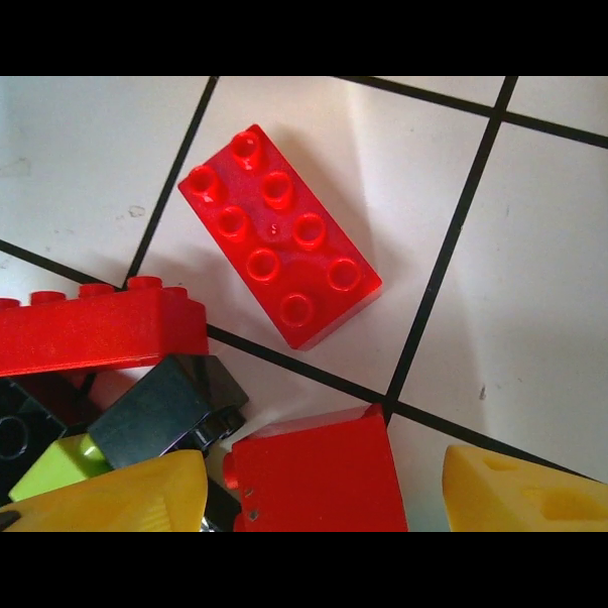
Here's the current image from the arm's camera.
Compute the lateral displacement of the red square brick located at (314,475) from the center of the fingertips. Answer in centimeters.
Left by 0.2 cm
